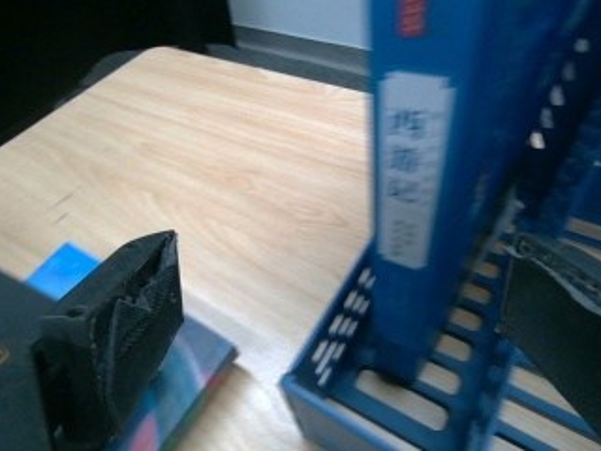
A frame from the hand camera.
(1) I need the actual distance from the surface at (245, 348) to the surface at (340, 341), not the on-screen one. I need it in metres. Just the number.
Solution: 0.080
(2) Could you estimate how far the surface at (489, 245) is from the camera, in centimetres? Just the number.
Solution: 30.2
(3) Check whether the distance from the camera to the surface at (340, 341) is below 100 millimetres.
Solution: No
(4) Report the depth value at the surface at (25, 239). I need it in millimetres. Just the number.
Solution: 376
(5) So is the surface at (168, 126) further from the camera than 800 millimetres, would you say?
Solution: No
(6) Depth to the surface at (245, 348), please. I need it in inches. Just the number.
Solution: 11.3
